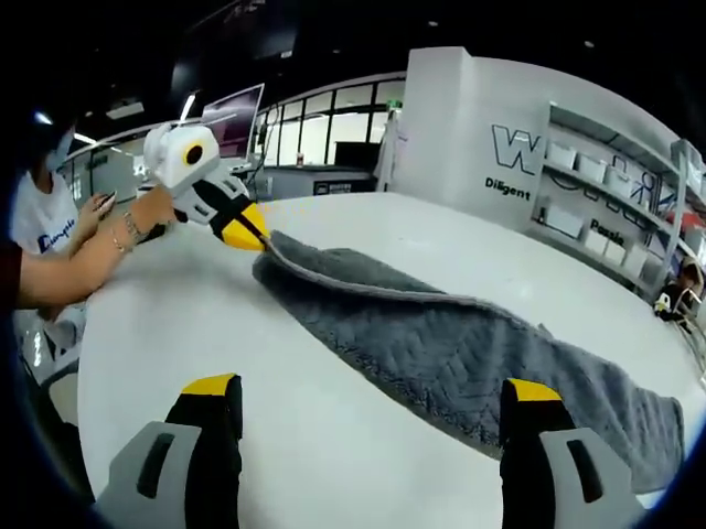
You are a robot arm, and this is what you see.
closest to cam between the monitor @ 226,105 and the towel @ 474,353?
Answer:
The towel.
closest to cam between the spot at pixel 459,215 and the spot at pixel 180,247?
Answer:
The spot at pixel 180,247.
closest to cam between the spot at pixel 234,219 and the spot at pixel 337,116?
Answer:
The spot at pixel 234,219.
closest to cam between the spot at pixel 313,213 and the spot at pixel 432,196?
Answer:
The spot at pixel 313,213.
